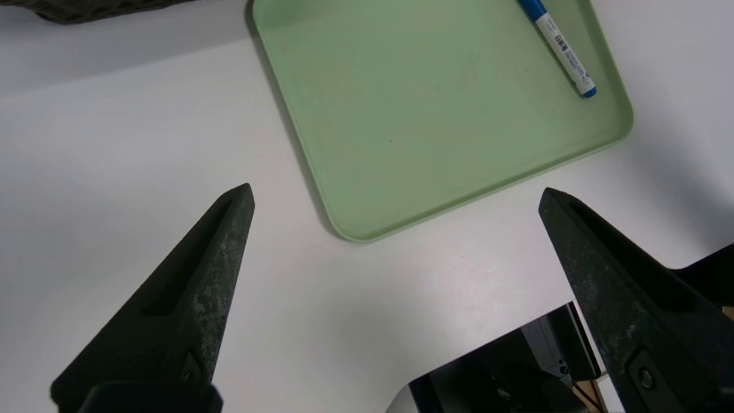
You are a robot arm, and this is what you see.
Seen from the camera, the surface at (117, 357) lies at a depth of 6.5cm.
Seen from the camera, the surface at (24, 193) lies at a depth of 31.8cm.
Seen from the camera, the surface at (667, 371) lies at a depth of 7.0cm.
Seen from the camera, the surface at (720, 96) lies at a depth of 49.6cm.
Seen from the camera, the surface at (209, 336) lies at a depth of 8.6cm.
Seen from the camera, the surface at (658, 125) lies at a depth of 46.9cm.
